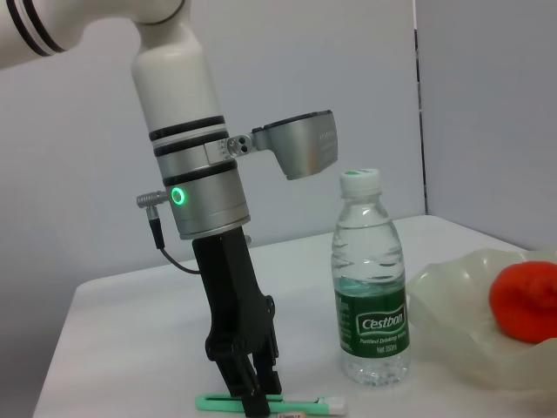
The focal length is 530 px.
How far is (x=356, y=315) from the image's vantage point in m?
0.43

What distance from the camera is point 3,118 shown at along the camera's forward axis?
30.03 inches

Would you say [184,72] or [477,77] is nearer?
[184,72]

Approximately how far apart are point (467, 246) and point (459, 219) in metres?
0.12

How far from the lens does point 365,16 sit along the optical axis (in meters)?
0.85

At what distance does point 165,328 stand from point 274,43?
470mm

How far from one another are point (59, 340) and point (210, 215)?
0.36 metres

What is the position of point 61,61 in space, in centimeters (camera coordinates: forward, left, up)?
(76.5, 32.0, 21.4)

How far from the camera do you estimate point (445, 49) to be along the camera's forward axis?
812mm

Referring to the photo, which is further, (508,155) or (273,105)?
(273,105)

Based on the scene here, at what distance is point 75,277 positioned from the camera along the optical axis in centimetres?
83.3

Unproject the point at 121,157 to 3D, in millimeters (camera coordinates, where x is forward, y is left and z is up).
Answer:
(815, 251, 82)

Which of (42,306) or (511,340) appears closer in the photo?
(511,340)

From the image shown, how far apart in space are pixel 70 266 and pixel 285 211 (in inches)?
13.85

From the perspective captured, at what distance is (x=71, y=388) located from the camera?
19.87 inches

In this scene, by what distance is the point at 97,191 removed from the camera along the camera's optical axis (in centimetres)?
81.7

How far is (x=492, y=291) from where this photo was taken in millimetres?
499
